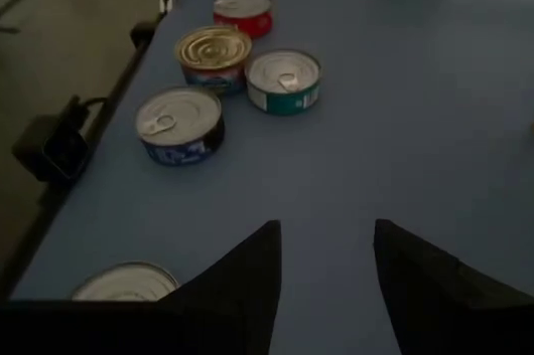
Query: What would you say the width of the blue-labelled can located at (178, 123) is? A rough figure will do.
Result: about 0.08 metres
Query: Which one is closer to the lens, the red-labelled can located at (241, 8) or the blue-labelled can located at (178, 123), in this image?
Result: the blue-labelled can
